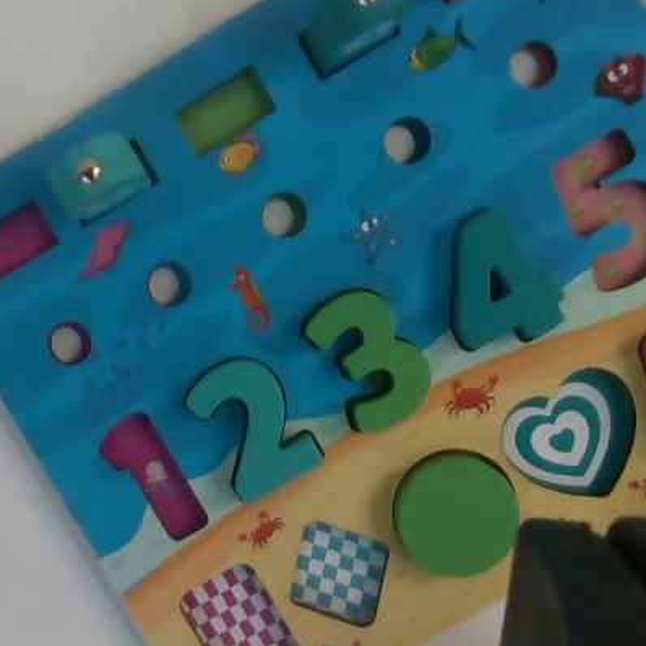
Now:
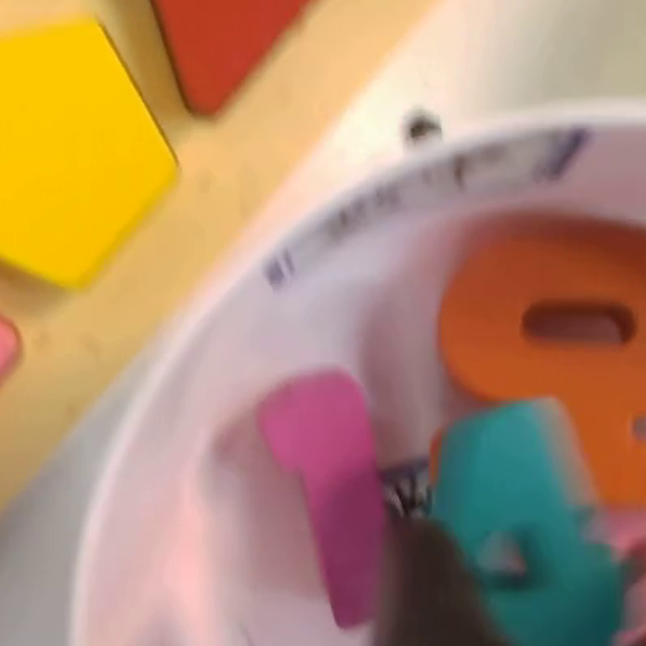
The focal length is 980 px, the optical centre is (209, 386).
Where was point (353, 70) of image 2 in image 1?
out of view
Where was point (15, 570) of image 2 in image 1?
out of view
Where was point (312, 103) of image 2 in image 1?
out of view
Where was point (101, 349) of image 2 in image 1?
out of view
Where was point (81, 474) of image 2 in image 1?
out of view
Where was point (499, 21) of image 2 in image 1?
out of view
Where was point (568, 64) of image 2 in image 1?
out of view
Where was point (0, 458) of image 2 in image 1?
out of view
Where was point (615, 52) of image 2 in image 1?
out of view
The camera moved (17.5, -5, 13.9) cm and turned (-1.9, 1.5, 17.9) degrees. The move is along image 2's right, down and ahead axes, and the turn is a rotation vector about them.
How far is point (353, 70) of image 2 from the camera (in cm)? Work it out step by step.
Match in image 1: out of view, so can't triangulate
Depth ≈ 14.2 cm
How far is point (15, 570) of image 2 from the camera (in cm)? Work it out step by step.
Match in image 1: out of view, so can't triangulate
Depth ≈ 15.4 cm
